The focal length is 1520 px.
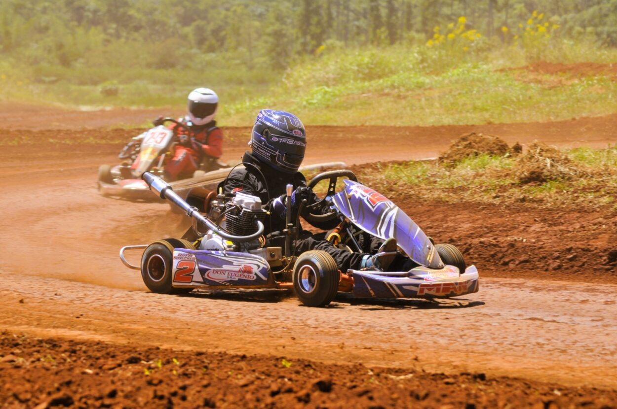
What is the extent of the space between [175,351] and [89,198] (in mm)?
15141

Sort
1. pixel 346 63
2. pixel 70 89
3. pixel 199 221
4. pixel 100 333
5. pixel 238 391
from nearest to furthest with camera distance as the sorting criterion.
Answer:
pixel 238 391 < pixel 100 333 < pixel 199 221 < pixel 346 63 < pixel 70 89

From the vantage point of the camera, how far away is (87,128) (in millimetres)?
41437

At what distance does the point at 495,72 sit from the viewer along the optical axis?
4803 centimetres

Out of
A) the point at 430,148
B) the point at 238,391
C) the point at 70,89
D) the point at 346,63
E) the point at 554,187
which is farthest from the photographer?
the point at 70,89

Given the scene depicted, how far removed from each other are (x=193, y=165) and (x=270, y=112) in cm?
883

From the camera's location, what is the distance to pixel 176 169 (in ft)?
72.4

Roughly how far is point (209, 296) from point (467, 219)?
5634 millimetres

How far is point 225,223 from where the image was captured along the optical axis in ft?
42.4

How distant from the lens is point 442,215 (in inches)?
727

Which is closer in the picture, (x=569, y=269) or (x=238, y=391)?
(x=238, y=391)

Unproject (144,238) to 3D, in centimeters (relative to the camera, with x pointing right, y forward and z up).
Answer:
(-204, 1884, -43)

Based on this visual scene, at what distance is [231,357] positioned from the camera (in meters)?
7.85

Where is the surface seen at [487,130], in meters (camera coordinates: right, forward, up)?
(4.06, 34.31, 1.67)

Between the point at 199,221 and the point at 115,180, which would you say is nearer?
the point at 199,221

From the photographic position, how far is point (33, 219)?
20078 mm

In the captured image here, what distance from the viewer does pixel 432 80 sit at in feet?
156

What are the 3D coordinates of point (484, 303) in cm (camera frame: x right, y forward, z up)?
(136, 1175, -77)

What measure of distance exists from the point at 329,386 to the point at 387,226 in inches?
196

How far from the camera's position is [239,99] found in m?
63.0

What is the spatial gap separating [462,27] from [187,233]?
44.0m

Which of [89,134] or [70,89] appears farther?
[70,89]

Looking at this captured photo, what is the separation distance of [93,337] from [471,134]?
15.5 meters
